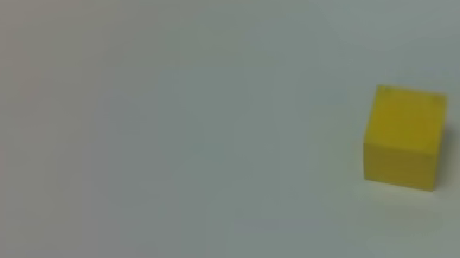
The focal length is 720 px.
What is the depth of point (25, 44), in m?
0.49
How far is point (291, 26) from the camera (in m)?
0.49
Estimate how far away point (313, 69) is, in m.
0.47
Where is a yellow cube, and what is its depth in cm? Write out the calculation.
Location: (404, 136)
Opposite edges: (396, 185), (411, 90)
Apparent size = √((411 - 396)² + (185 - 90)²) = 96 px
Real size ≈ 5.4 cm
Depth = focal length · real size / apparent size = 720 · 5.4 / 96 = 40.5 cm
